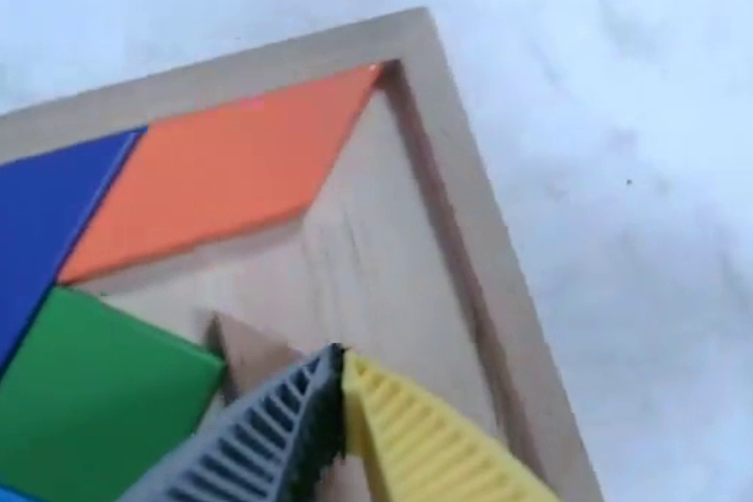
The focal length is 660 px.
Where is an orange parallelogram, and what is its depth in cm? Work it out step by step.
Location: (237, 168)
Edge pixels: (201, 111), (237, 234)
Span in the image = sqrt((237 - 201)^2 + (234 - 111)^2) = 128 px
Physical span ≈ 2.6 cm
Depth = focal length * physical span / span in the image = 660 * 2.6 / 128 = 13.4 cm
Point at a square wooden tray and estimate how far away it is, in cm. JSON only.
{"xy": [399, 267], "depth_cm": 14.2}
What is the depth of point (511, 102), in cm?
15.1
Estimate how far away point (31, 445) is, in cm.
12.2
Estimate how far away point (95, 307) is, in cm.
12.6
